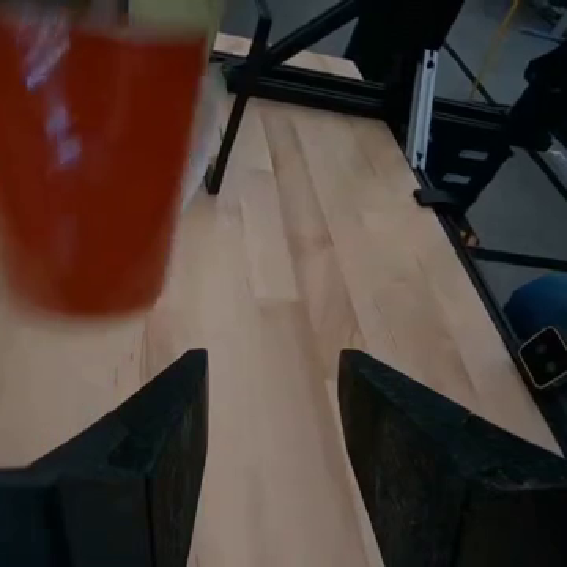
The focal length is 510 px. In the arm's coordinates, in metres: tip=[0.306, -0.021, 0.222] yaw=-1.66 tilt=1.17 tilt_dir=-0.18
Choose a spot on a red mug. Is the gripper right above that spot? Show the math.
Red mug: pixel (79, 150)
Going straight down, the gripper lands: below the image
Gap right in the image ≈ -0.063 m
Gap up in the image ≈ 0.086 m
Image right, in the arm's axes = (cos(yaw), sin(yaw)) = (cos(-1.66), sin(-1.66)) = (-0.089, -0.996)
Image up, in the arm's axes = (-sin(yaw), cos(yaw)) = (0.996, -0.089)
Move = gap right * image right + gap up * image up = -0.063 * (-0.089, -0.996) + 0.086 * (0.996, -0.089) = (0.091, 0.055) m
Target = tip + move = (0.306, -0.021) + (0.091, 0.055) = (0.397, 0.034) m
Distance to move = sqrt(0.091^2 + 0.055^2) = 0.106 m
Lined up (within 0.02 m)? 0.106 >= 0.02, so no
